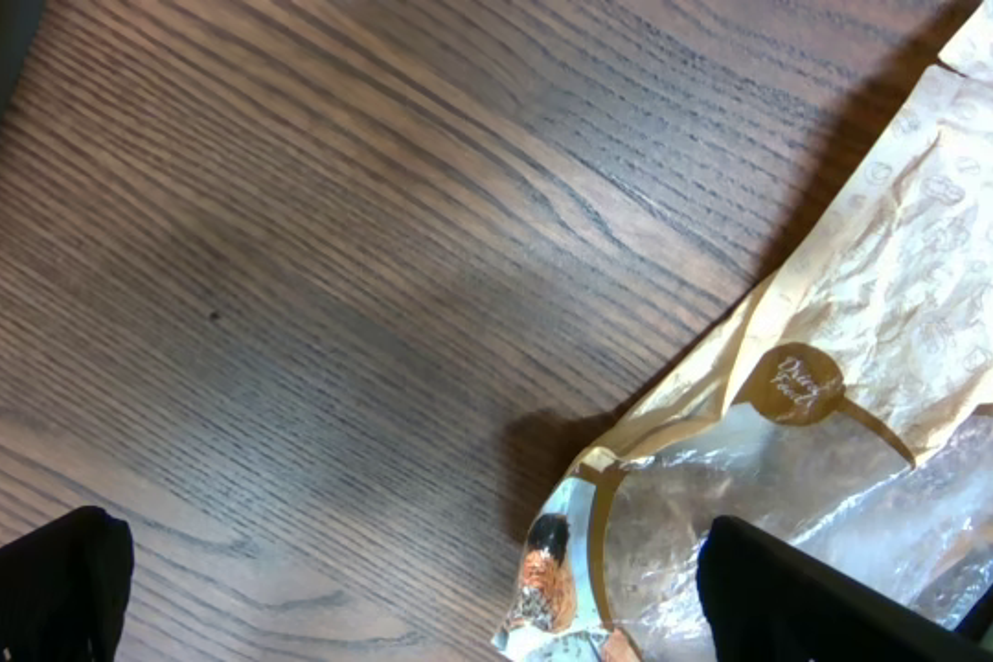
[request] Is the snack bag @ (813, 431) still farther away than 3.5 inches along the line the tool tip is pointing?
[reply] no
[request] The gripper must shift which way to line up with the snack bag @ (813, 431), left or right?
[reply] right
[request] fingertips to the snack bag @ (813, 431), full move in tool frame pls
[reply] 4.3 inches right / 0.8 inches down / 2.4 inches forward
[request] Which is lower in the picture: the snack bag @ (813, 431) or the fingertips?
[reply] the fingertips
